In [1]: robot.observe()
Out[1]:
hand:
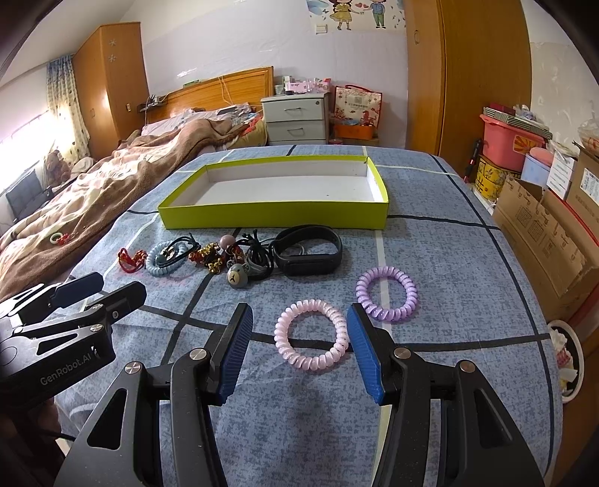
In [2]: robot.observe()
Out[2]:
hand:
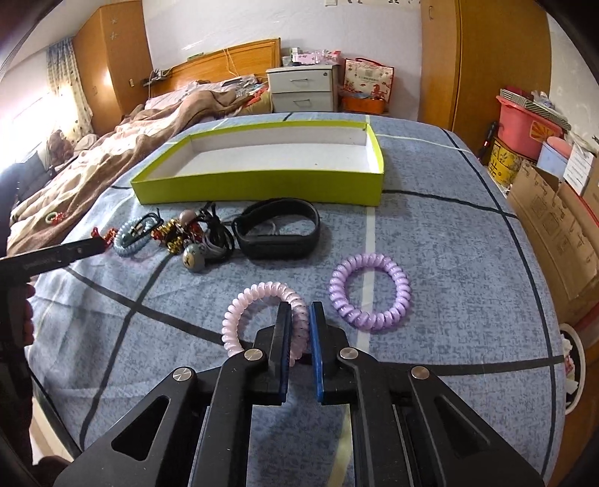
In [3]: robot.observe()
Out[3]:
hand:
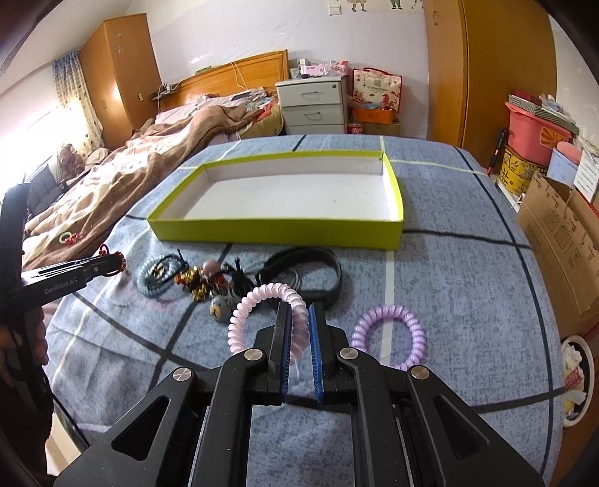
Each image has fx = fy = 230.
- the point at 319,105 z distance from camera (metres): 1.163
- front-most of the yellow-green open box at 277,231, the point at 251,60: yellow-green open box at 277,231
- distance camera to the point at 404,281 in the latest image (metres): 0.169
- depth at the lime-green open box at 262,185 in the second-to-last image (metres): 0.194
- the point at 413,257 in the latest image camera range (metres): 0.184
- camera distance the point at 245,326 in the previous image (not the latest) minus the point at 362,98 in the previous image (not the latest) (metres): -1.140
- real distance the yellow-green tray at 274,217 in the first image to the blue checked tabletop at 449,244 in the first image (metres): 0.192
